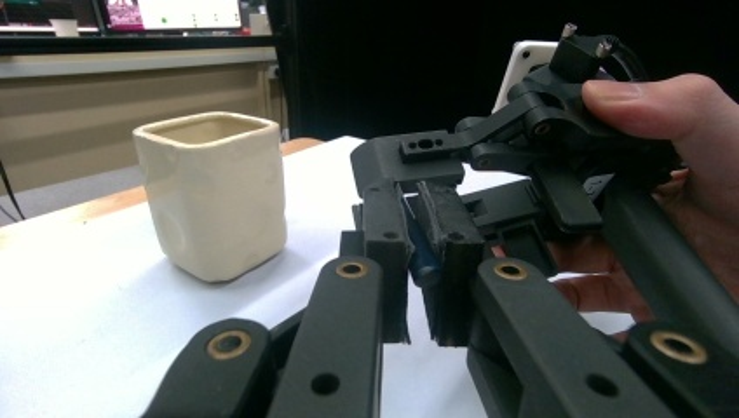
the counter at pixel <79, 305> vs the handle at pixel <424, 262> nearer camera:
The handle
true length of the cup at pixel <211, 194>:
136 mm
the cup at pixel <211, 194> width, estimated:
95 mm
the cup at pixel <211, 194> depth value:
245 mm
